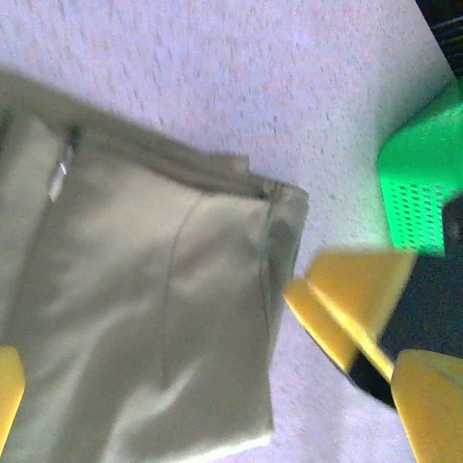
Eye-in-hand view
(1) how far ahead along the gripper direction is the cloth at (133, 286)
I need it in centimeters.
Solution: About 10.1 centimeters along the axis.
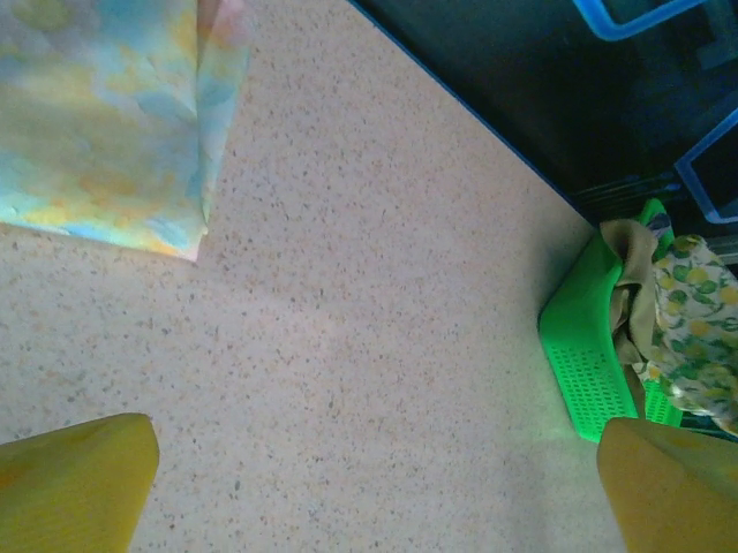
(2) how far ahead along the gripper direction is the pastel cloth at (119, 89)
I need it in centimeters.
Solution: About 17.9 centimeters along the axis.
